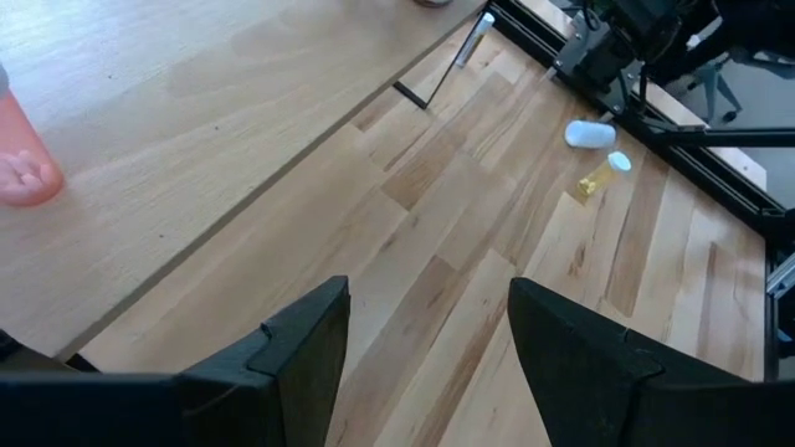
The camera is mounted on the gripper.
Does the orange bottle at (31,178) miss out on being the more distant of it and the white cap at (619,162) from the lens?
Yes
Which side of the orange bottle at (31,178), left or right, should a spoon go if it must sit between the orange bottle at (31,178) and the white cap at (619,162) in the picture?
Right
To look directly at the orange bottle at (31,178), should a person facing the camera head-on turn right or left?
Right
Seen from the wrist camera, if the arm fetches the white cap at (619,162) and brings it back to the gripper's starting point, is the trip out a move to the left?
No
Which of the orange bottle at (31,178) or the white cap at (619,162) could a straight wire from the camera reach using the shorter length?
The orange bottle
